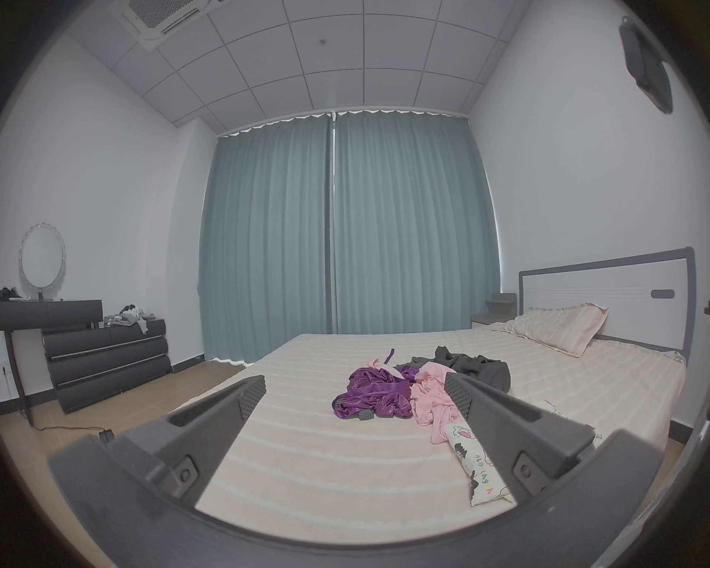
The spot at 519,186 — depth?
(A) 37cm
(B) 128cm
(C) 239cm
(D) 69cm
B

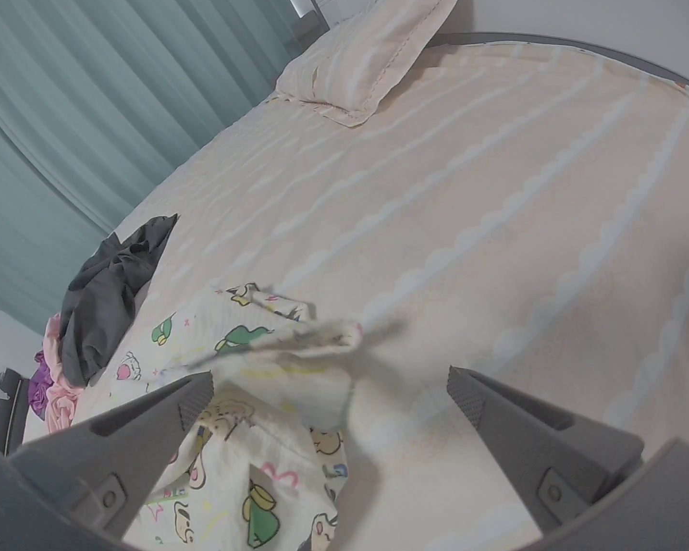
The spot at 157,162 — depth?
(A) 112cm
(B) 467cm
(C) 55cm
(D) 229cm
A

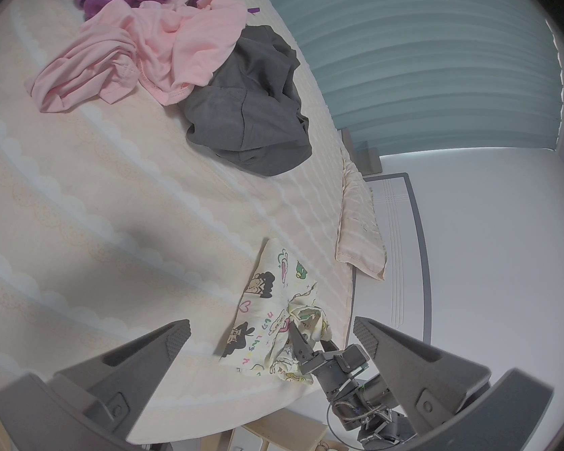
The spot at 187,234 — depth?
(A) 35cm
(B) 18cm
B

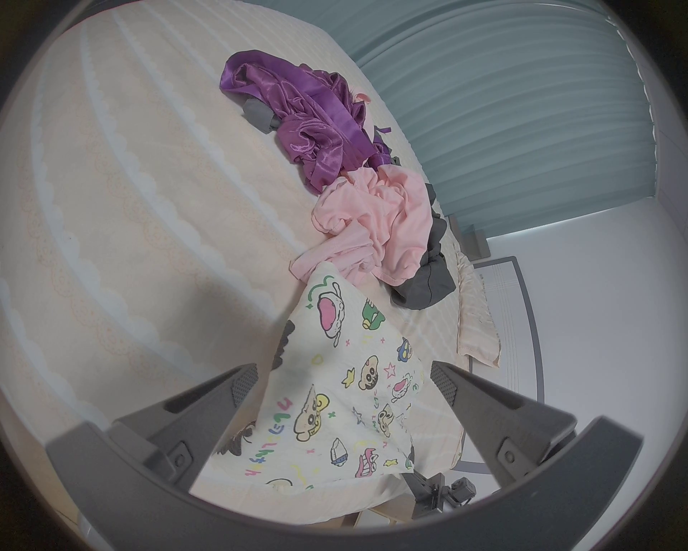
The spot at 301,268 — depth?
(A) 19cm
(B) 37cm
A

